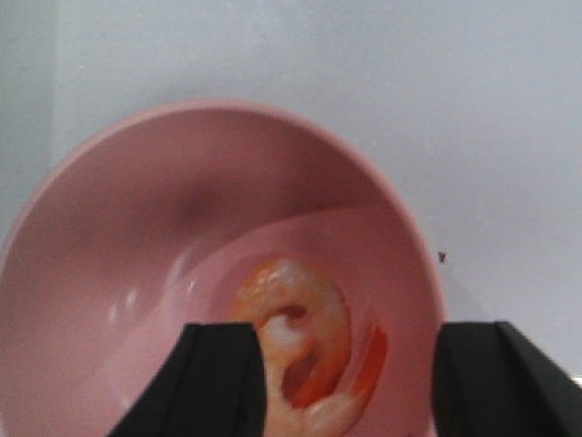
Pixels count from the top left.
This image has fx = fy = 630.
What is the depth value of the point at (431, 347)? ~17.7cm.
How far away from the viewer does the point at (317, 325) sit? ~21.9cm.
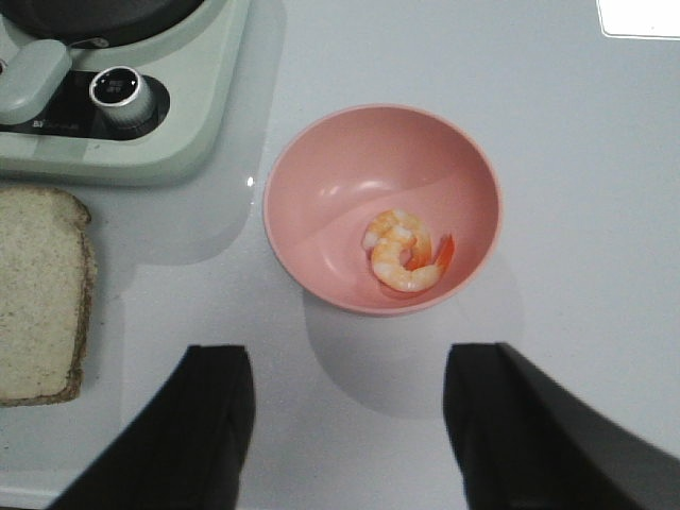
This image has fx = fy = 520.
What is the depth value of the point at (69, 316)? ~30.9cm.
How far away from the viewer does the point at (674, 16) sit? ~42.5cm.
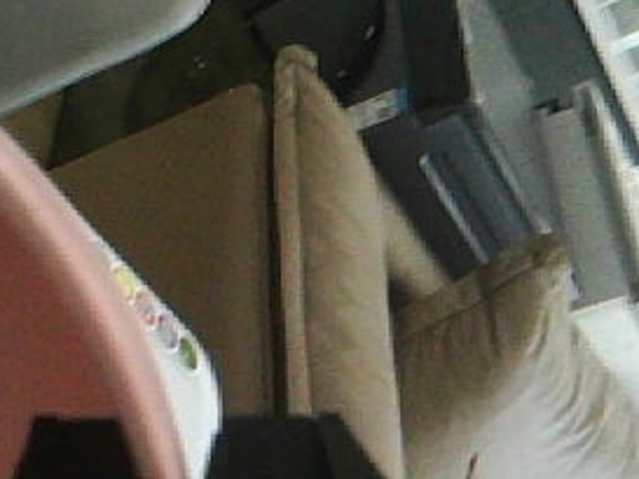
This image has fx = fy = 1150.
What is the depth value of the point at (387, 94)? ~184.3cm.
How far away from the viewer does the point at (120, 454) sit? ~10.0cm.
